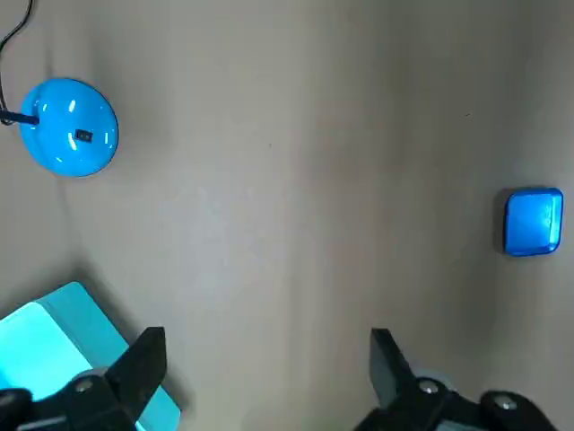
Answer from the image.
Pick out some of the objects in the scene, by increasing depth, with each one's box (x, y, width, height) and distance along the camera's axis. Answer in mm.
blue square container: [0, 282, 180, 149], 492 mm
blue dome lamp: [0, 78, 118, 99], 495 mm
blue square container: [504, 188, 59, 69], 536 mm

